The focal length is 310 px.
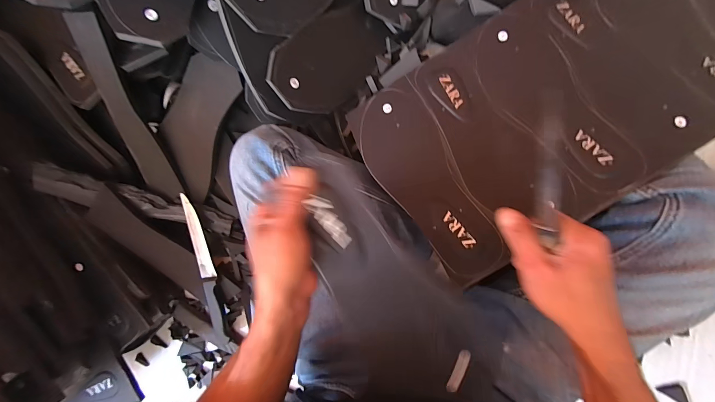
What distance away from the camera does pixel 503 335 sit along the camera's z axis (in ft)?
1.207

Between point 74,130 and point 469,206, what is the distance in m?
0.562

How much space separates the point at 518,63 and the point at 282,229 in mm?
349

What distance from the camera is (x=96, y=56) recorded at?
38.6 centimetres

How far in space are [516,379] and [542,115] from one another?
0.313 m

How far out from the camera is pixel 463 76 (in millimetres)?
385

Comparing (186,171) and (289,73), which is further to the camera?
(186,171)

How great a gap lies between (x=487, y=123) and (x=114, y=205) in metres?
0.533

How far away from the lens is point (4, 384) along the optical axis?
325 mm

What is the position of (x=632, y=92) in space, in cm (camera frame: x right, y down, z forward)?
(31.6, -12.5, 35.3)

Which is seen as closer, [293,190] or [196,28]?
[293,190]

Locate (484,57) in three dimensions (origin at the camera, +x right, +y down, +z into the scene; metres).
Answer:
(0.160, -0.181, 0.386)

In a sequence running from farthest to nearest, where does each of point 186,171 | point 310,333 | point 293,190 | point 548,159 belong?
point 186,171 > point 310,333 > point 548,159 > point 293,190

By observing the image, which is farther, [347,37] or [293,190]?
[347,37]

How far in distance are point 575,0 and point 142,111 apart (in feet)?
1.945

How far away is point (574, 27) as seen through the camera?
37.6cm

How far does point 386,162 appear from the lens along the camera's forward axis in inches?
15.18

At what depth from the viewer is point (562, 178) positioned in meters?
0.344

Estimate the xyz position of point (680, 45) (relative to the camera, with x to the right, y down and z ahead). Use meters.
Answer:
(0.375, -0.180, 0.356)

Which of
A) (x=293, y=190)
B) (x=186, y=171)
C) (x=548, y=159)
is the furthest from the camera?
(x=186, y=171)

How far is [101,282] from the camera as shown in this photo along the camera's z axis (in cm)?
45.3

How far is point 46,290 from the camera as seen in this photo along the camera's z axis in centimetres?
39.6

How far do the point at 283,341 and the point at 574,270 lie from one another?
250 millimetres
